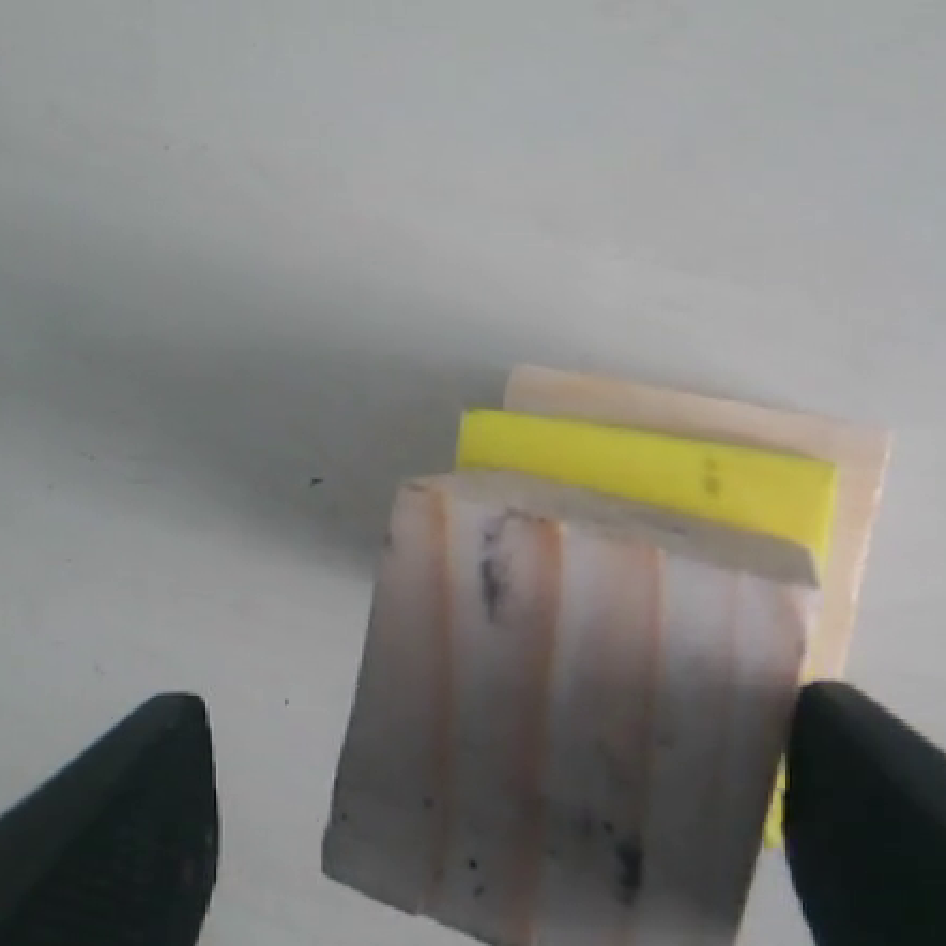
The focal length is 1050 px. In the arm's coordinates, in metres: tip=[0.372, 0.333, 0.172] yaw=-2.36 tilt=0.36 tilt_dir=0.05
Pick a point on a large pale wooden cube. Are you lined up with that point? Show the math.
Large pale wooden cube: at (572, 705)
Going straight down, the gripper lands at: (499, 768)
Gap right in the image ≈ 0.008 m
Gap up in the image ≈ 0.010 m
Image right, in the arm's axes = (cos(yaw), sin(yaw)) = (cos(-2.36), sin(-2.36)) = (-0.710, -0.704)
Image up, in the arm's axes = (-sin(yaw), cos(yaw)) = (0.704, -0.710)
Move = gap right × image right + gap up × image up = 0.008 × (-0.710, -0.704) + 0.010 × (0.704, -0.710) = (0.001, -0.013) m
Goal = tip + move = (0.372, 0.333) + (0.001, -0.013) = (0.373, 0.320) m
Distance to move = √(0.001² + (-0.013)²) = 0.013 m
Lined up (within 0.02 m)? 0.013 < 0.02, so yes
